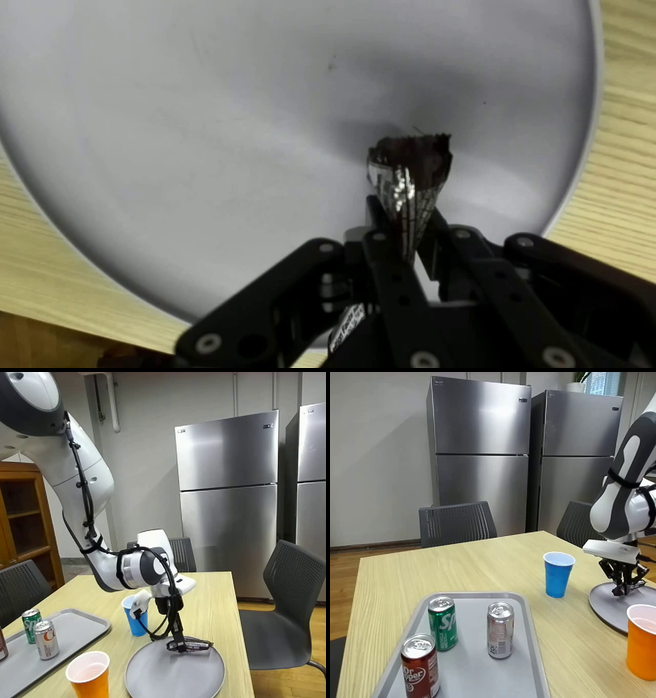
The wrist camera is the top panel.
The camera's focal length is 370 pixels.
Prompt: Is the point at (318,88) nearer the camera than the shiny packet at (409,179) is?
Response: no

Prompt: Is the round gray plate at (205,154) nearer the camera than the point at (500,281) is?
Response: no

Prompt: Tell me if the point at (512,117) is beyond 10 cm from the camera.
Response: yes

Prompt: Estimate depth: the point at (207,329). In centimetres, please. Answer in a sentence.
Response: The point at (207,329) lies at roughly 8.6 cm from the camera.

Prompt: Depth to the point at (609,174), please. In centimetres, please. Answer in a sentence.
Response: In this image, the depth of the point at (609,174) is roughly 17.1 cm.

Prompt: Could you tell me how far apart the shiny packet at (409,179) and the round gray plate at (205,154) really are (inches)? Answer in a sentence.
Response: The Euclidean distance from the shiny packet at (409,179) to the round gray plate at (205,154) measures 4.1 in.

